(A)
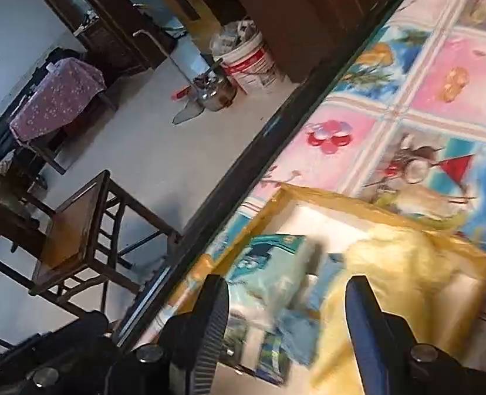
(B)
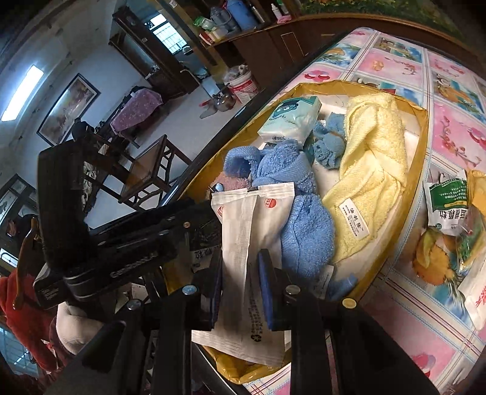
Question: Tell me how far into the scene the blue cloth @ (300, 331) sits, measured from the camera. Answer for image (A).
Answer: 216 mm.

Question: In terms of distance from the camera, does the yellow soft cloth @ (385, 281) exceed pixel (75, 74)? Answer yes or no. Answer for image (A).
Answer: No.

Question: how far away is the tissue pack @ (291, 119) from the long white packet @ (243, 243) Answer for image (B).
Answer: 139 mm.

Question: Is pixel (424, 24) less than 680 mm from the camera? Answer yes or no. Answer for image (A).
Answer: Yes.

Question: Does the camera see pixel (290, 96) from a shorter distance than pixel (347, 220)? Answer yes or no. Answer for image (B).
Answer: No.

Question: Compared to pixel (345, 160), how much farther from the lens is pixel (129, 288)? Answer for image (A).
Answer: 869 mm.

